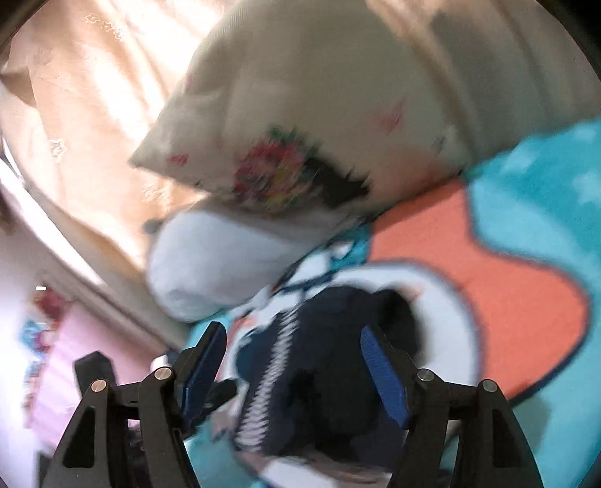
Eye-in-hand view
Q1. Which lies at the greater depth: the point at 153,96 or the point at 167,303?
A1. the point at 167,303

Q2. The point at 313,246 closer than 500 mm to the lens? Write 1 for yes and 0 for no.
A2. 1

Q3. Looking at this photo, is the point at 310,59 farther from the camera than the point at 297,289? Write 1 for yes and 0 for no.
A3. 0

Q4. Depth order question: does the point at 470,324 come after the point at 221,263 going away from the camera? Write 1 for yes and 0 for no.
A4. 0

